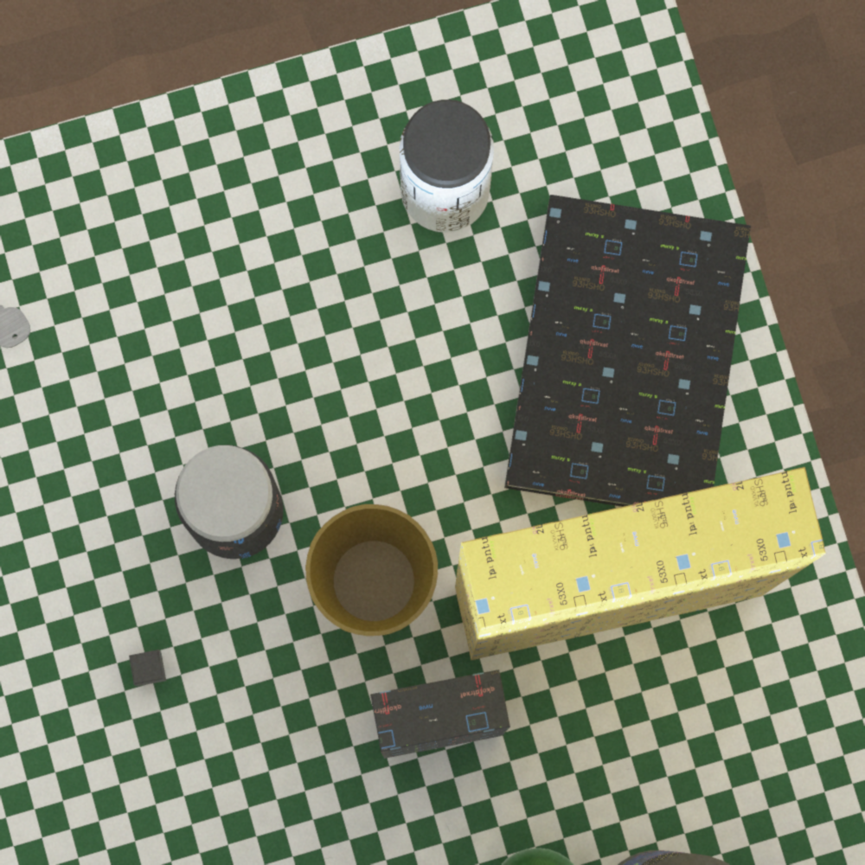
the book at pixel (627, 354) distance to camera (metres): 1.80
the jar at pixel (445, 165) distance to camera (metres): 1.71
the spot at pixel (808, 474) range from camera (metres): 1.81
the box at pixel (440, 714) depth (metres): 1.62
